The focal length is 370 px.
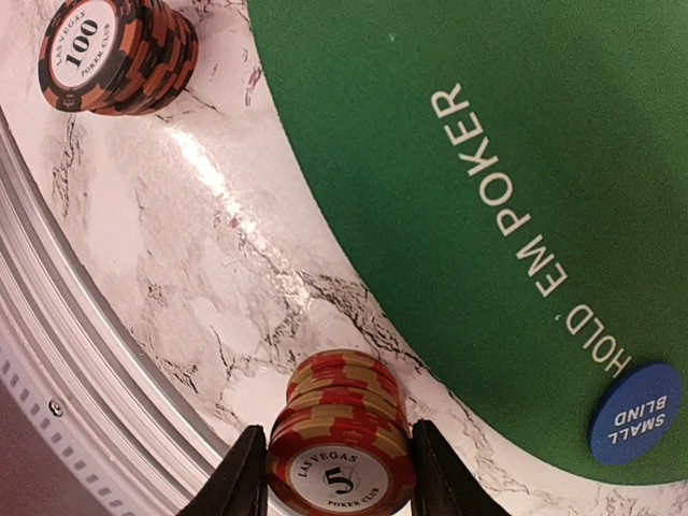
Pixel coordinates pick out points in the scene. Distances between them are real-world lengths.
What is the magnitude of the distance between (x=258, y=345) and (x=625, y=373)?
137 millimetres

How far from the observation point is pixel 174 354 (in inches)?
5.08

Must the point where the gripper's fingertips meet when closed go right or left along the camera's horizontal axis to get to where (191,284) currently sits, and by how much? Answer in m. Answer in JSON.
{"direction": "left", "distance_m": 0.051}

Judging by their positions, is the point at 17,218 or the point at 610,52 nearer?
the point at 610,52

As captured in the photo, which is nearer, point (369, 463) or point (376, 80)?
point (369, 463)

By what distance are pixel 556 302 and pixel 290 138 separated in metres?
0.098

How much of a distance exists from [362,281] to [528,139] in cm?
6.7

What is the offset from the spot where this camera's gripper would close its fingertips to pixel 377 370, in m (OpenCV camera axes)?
(0.012, -0.016, 0.018)

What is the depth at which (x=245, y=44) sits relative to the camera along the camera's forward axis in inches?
4.06

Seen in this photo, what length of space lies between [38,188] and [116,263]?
2.28 inches

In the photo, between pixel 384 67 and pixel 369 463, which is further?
pixel 384 67

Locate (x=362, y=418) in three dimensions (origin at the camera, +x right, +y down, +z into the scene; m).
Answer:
(0.006, 0.038, 0.081)

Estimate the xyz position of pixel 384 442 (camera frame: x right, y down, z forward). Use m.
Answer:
(0.011, 0.043, 0.078)

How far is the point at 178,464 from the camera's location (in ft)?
0.472

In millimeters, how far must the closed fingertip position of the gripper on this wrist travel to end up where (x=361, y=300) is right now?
44

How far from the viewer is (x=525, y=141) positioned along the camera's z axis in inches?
3.81

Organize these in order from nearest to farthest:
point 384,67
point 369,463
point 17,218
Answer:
point 369,463, point 384,67, point 17,218

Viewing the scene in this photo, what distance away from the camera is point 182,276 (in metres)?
0.122

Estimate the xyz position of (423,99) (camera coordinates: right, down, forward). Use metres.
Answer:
(0.025, -0.045, 0.098)

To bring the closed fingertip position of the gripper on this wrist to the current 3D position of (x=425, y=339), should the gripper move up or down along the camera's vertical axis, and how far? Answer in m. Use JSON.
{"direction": "up", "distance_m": 0.025}

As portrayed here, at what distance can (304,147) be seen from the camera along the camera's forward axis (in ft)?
0.348

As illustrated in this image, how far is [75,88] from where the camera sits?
7.5cm

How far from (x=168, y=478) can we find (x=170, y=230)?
4.93 inches

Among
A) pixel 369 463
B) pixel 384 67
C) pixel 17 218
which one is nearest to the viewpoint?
pixel 369 463

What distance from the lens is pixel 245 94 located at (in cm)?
10.7

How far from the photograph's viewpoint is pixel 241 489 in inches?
2.63

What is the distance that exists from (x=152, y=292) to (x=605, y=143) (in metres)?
0.165
